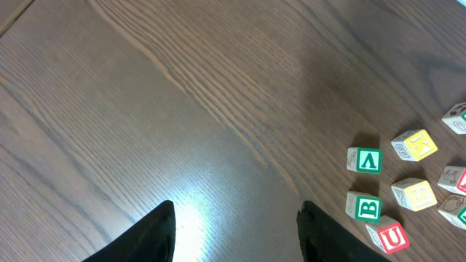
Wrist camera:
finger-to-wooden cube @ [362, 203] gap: 10.1 inches
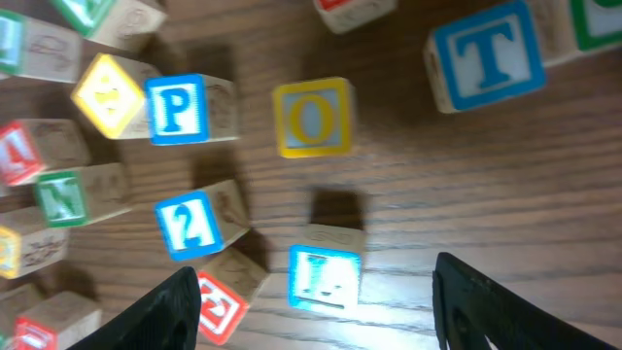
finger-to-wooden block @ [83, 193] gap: 5.4 inches
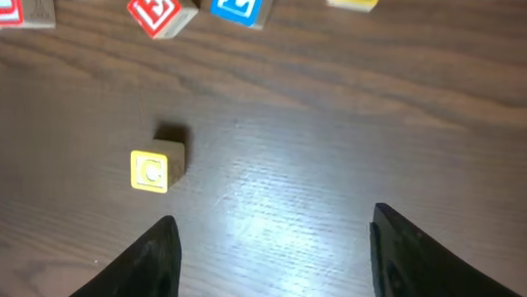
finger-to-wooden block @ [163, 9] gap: 6.9 inches
